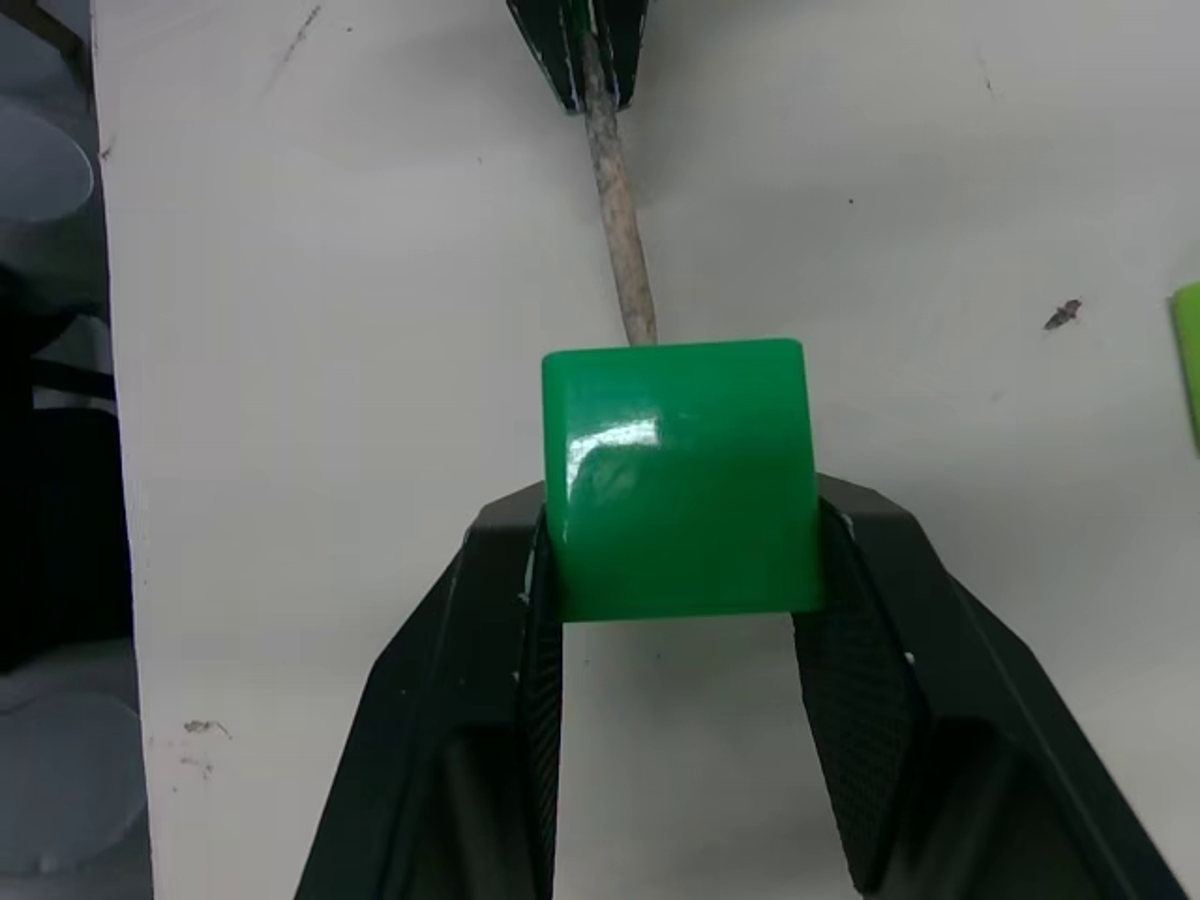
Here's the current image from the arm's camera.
gripper opening for the lime green block at (x=681, y=473) ... 29 mm.
the lime green block at (x=681, y=473) z distance from camera ... 79 mm.
